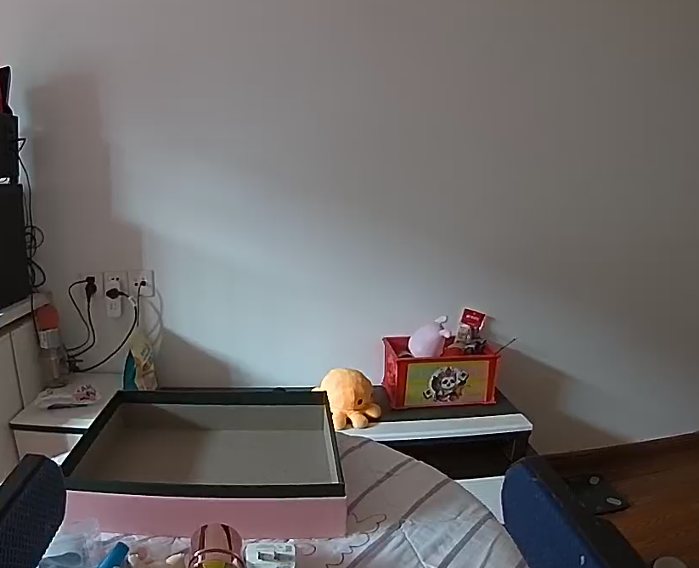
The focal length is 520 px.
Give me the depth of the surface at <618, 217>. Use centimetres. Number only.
175.1
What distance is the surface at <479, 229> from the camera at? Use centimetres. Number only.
168.5
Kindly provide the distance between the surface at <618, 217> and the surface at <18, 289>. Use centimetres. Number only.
205.4
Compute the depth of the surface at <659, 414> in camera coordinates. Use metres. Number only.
1.903
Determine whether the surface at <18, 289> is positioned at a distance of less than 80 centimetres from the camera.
No
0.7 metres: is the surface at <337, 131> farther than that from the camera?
Yes
